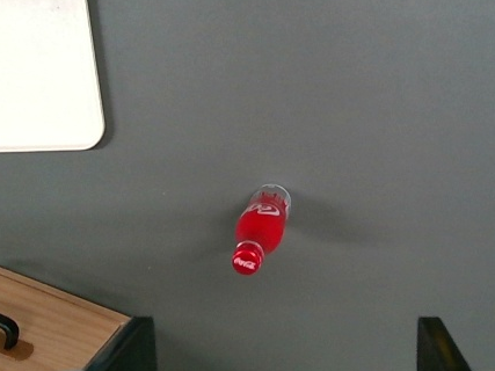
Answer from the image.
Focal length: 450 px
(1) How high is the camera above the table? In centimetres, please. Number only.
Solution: 57.8
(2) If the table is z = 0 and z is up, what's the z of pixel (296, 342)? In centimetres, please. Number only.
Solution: 0.0
